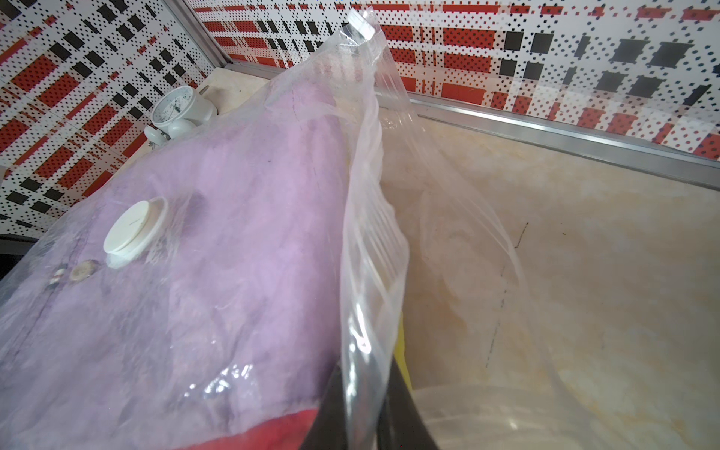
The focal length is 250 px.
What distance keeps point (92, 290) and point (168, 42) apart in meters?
0.683

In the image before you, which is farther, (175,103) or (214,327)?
(175,103)

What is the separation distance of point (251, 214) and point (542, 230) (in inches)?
11.45

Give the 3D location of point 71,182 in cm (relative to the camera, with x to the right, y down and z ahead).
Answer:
(-62.2, -7.9, 53.8)

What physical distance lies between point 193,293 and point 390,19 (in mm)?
399

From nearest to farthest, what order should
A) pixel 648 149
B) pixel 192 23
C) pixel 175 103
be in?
pixel 648 149 → pixel 175 103 → pixel 192 23

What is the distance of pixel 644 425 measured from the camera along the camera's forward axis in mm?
190

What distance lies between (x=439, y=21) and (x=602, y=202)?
0.277 m

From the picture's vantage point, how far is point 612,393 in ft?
0.664

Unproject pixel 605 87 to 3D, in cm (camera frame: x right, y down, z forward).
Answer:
(27.4, -14.1, 28.3)

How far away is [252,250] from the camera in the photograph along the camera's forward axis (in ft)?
0.369

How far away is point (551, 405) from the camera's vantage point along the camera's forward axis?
0.208 m

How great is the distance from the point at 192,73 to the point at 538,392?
2.860ft

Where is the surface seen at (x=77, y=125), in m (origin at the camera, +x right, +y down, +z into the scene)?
(-0.586, -0.185, 0.518)

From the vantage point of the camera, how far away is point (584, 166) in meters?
0.294

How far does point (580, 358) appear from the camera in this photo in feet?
0.712

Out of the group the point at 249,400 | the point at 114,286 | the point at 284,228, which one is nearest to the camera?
the point at 249,400

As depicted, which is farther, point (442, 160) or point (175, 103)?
point (175, 103)

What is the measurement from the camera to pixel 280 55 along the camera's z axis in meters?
0.544

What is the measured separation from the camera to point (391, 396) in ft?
0.213

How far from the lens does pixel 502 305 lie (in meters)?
0.250

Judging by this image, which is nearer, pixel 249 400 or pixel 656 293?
pixel 249 400

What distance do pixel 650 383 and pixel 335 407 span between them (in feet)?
0.925
